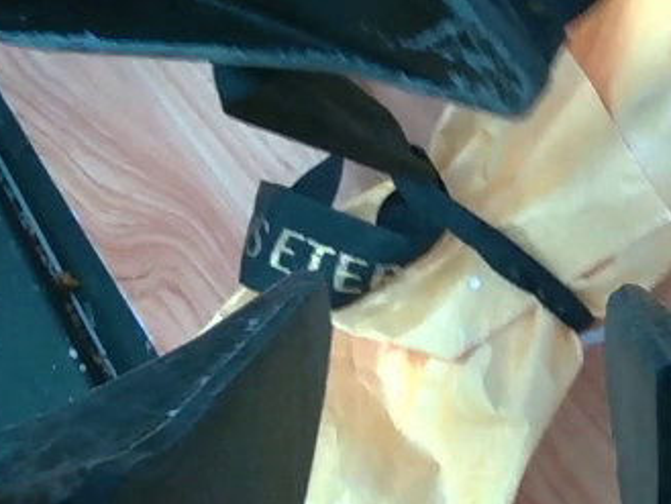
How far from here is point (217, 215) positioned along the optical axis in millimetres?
335

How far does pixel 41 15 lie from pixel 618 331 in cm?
8.5

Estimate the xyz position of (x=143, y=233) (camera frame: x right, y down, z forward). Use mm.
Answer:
(-70, -8, 349)

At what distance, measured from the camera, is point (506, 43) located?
0.114 m

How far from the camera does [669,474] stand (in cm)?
8.1

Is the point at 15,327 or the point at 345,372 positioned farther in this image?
the point at 15,327

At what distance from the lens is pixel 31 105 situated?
406mm

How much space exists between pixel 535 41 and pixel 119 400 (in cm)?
7.1

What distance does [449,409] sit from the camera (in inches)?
8.10

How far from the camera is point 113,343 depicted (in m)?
0.343

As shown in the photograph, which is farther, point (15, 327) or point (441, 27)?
point (15, 327)

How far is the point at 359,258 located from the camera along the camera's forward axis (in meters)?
0.203

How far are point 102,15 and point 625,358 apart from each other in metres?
0.081

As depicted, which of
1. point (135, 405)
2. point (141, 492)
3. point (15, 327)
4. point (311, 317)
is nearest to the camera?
point (141, 492)

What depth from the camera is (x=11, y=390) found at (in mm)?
352

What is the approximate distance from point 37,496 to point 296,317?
6.5cm

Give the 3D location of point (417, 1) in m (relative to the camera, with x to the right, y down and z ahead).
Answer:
(0.010, -0.032, 0.109)

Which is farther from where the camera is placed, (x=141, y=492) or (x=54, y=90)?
(x=54, y=90)

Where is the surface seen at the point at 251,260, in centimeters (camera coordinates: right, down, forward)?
(-1.8, 0.2, 21.2)

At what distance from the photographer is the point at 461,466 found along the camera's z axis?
203mm

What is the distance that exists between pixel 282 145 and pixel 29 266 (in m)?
0.115

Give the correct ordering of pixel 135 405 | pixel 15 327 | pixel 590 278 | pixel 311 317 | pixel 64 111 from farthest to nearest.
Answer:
pixel 64 111 > pixel 15 327 > pixel 590 278 > pixel 311 317 > pixel 135 405

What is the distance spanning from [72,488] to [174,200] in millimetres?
286
